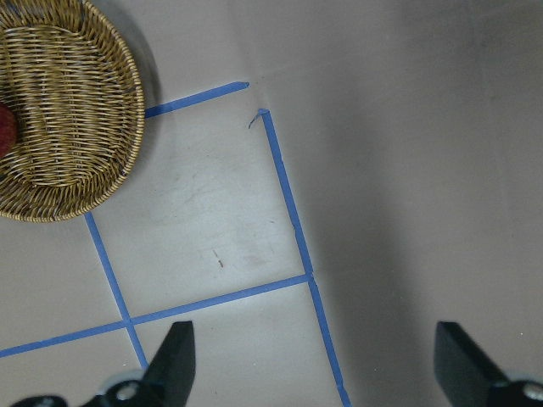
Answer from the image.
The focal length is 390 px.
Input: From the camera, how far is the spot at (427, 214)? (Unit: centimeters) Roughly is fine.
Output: Seen from the camera, the spot at (427, 214) lies at a depth of 45 centimeters.
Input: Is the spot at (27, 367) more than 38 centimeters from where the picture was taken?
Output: yes
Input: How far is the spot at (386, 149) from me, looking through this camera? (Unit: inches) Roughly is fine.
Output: The spot at (386, 149) lies at roughly 17 inches from the camera.
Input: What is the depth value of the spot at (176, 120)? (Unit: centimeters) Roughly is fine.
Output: The spot at (176, 120) is at a depth of 44 centimeters.
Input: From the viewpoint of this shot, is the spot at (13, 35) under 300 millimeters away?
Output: no
